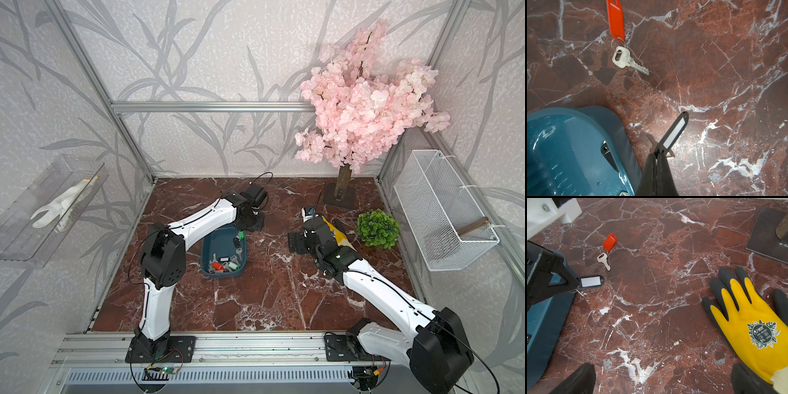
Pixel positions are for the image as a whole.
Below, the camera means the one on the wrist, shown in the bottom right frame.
### How far am I from the yellow glove at pixel (x=760, y=330), measured at the fingertips?
20.6 centimeters

